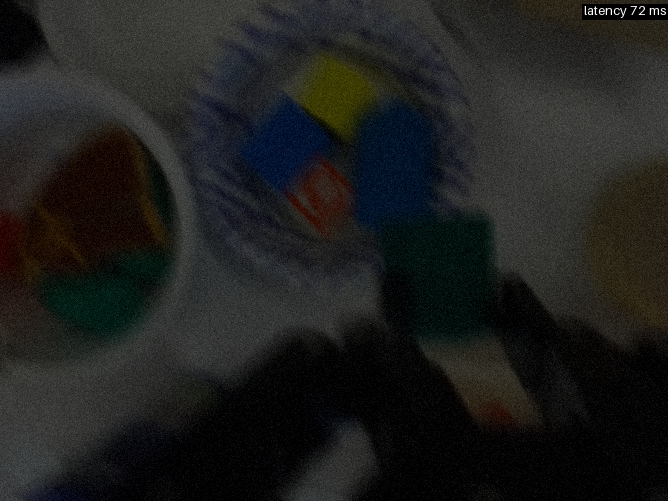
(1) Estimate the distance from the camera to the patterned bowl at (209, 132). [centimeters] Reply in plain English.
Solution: The distance from the camera to the patterned bowl at (209, 132) is 27.1 cm.
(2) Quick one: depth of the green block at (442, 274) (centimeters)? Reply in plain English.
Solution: Seen from the camera, the green block at (442, 274) lies at a depth of 16.6 cm.
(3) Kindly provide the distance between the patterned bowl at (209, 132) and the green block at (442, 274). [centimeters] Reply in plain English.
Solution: As the crow flies, the patterned bowl at (209, 132) to the green block at (442, 274) is 16.1 cm.
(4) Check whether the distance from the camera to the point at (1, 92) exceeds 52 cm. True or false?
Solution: False
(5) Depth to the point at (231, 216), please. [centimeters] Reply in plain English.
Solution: The z-distance from the camera to the point at (231, 216) is 27.0 cm.
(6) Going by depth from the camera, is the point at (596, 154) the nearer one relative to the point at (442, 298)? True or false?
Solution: False
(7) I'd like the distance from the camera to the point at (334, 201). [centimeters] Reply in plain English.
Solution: The camera depth at the point at (334, 201) is 26.4 cm.
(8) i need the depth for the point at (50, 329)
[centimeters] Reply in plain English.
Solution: The image puts the point at (50, 329) at a depth of 28.5 cm.
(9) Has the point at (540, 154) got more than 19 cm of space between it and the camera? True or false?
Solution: True
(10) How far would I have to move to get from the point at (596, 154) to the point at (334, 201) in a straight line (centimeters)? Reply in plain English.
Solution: The distance of the point at (596, 154) from the point at (334, 201) is about 15.6 cm.
